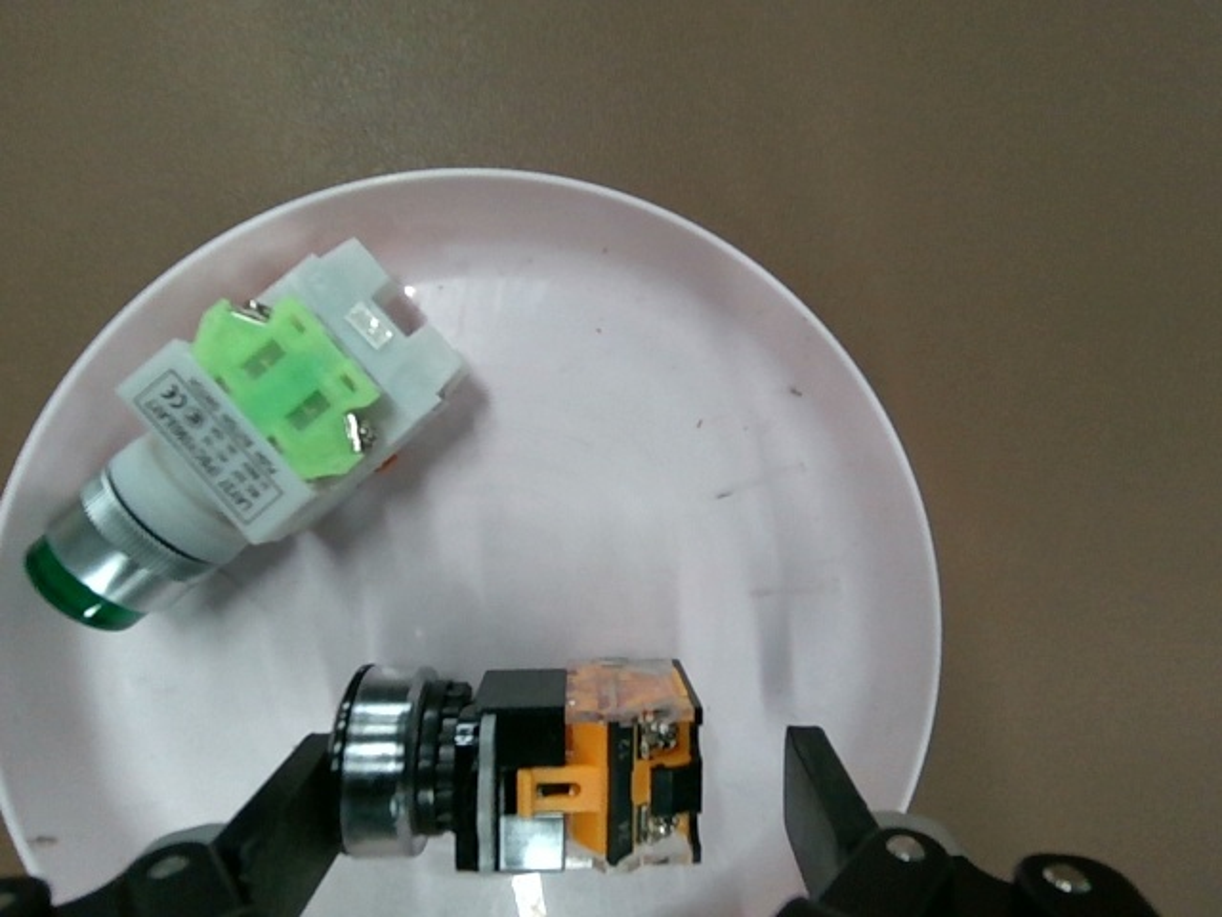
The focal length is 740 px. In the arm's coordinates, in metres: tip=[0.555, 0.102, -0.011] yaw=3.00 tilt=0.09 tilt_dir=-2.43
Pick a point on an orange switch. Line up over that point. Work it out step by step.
Orange switch: pixel (575, 770)
Where the gripper would land: (570, 746)
Offset right in the image ≈ 0.002 m
Offset up in the image ≈ 0.009 m, after correcting for the viewing angle (in raw pixels, the point is below the landing spot)
Image right, in the arm's axes = (cos(yaw), sin(yaw)) = (cos(3.00), sin(3.00)) = (-0.990, 0.141)
Image up, in the arm's axes = (-sin(yaw), cos(yaw)) = (-0.141, -0.990)
Move = offset right · image right + offset up · image up = 0.002 · (-0.990, 0.141) + 0.009 · (-0.141, -0.990) = (-0.003, -0.009) m
Target = tip + move = (0.555, 0.102) + (-0.003, -0.009) = (0.552, 0.093) m
Distance to move = √((-0.003)² + (-0.009)²) = 0.009 m
Lined up before the move (within 0.02 m)? 0.009 < 0.02, so yes
